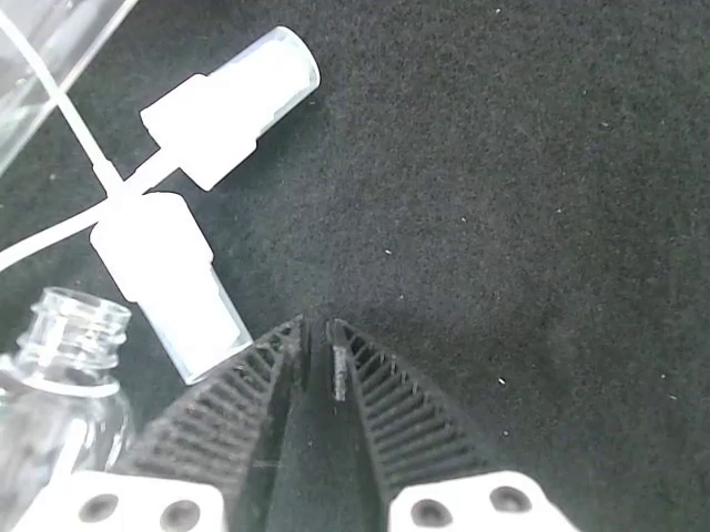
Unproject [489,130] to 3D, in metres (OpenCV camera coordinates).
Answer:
(0.039, -0.036, 0.139)

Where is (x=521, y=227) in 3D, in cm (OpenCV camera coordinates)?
(4.8, -0.9, 13.9)

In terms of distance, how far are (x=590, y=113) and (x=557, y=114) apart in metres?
0.01

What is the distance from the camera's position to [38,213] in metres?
0.14

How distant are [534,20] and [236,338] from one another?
4.72 inches

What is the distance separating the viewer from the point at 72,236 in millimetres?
138

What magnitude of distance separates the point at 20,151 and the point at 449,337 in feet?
0.42

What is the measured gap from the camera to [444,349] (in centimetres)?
13.7

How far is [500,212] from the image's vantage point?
139mm

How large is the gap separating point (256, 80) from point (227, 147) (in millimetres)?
19

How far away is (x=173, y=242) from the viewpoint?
4.82 inches

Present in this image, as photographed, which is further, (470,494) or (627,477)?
(627,477)

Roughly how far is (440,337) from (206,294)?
63mm

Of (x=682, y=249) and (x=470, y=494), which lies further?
(x=682, y=249)

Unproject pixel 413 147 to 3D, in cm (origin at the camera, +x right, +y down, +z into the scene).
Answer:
(1.8, -3.1, 13.7)

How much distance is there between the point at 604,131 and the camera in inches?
5.71

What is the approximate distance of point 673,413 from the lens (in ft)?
0.47

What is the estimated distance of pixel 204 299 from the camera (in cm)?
12.7

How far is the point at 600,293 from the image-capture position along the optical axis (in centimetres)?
14.4

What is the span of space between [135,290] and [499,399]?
10.1 cm
